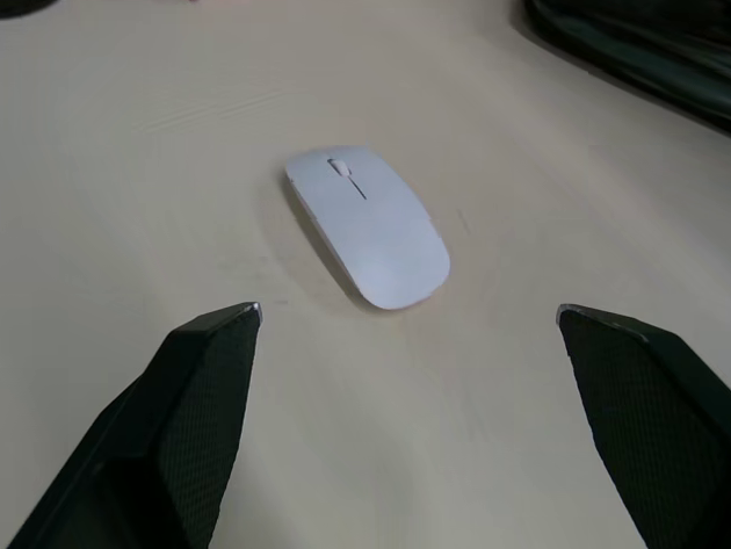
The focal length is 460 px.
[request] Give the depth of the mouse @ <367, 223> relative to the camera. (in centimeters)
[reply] 23.7
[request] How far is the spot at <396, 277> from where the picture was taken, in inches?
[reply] 9.0
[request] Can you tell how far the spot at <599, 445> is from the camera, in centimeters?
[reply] 8.5
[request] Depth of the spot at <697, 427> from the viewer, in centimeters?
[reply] 6.2
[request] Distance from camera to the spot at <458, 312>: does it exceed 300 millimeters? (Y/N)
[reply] N
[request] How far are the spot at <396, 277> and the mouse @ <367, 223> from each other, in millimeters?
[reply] 33
